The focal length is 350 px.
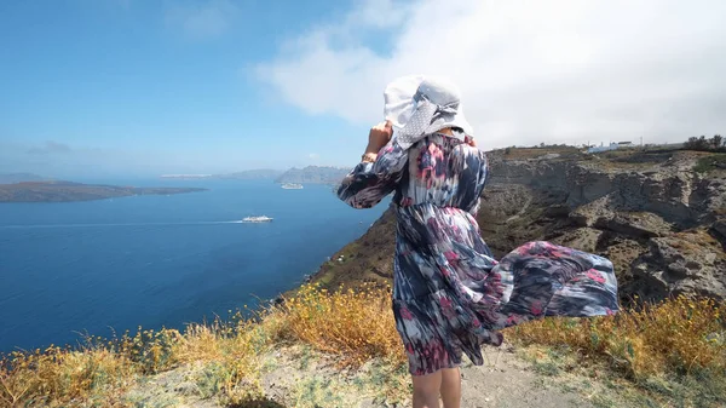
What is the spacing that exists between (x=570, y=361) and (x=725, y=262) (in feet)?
38.4

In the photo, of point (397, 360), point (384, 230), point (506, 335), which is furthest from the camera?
point (384, 230)

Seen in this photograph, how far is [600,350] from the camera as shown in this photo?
3469 millimetres

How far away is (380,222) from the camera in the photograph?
72.1 m

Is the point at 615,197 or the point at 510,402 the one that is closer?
the point at 510,402

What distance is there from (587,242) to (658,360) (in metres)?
27.3

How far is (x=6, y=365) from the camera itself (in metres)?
3.24

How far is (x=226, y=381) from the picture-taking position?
9.91 feet

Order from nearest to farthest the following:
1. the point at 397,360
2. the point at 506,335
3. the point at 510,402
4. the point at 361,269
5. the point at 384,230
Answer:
the point at 510,402
the point at 397,360
the point at 506,335
the point at 361,269
the point at 384,230

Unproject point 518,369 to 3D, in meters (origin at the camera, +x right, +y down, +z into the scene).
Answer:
(1.50, 1.60, 3.34)

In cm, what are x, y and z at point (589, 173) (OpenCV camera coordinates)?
(2215, -295, 3384)

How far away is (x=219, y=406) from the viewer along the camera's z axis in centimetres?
281

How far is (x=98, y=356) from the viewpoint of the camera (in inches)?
132

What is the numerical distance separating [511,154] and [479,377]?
67.4 meters

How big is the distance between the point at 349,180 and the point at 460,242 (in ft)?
2.07

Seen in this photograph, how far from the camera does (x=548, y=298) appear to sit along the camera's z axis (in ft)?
5.09

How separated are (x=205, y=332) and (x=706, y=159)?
32.3 m

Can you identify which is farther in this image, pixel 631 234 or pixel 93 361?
pixel 631 234

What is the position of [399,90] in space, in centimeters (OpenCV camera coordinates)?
(20, -61, 185)

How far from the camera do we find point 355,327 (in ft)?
12.4

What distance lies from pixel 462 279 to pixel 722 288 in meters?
12.3

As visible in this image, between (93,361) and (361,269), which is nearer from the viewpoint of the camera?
(93,361)

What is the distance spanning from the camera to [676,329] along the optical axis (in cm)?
342
